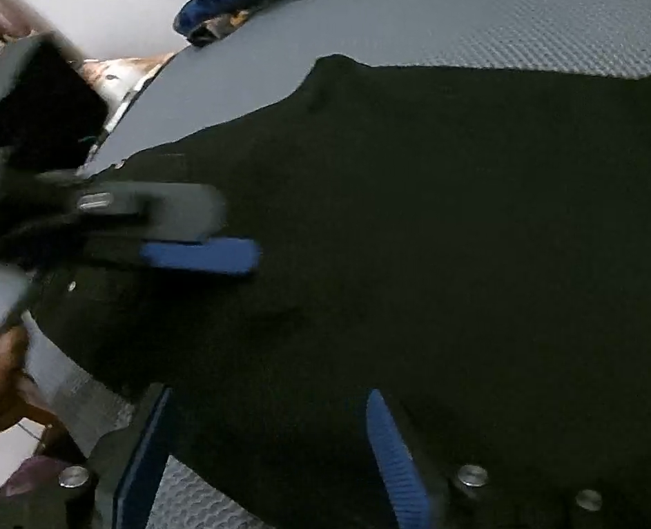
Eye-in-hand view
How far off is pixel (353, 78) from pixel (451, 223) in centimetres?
12.3
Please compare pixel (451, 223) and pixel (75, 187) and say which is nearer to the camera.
pixel (75, 187)
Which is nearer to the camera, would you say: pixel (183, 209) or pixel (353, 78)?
pixel (183, 209)
